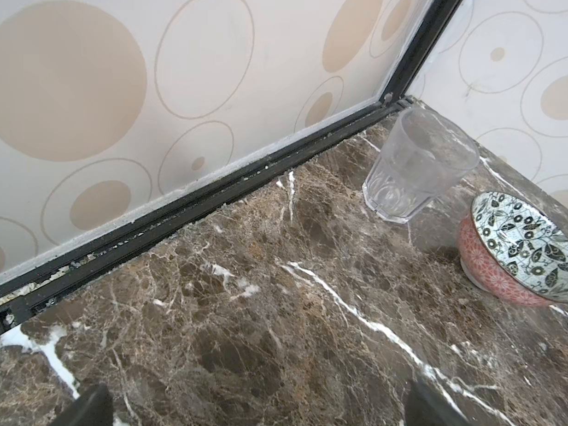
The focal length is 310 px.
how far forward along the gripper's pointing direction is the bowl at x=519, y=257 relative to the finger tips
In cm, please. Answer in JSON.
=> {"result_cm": 22.4}
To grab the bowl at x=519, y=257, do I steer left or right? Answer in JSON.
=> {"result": "right"}
